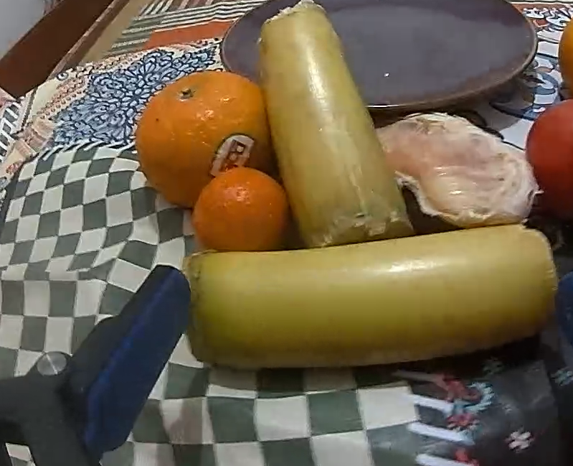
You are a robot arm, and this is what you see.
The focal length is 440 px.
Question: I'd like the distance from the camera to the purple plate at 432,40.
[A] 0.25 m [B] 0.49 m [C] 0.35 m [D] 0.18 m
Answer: [A]

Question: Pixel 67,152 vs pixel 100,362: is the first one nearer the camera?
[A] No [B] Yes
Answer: [A]

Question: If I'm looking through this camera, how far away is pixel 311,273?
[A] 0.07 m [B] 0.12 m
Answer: [B]

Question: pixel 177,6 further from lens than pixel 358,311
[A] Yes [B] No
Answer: [A]

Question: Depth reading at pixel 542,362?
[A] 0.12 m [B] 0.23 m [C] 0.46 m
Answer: [A]

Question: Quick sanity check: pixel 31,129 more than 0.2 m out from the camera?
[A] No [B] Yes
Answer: [B]

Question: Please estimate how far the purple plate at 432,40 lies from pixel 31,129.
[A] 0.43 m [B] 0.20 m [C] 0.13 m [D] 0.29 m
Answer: [D]

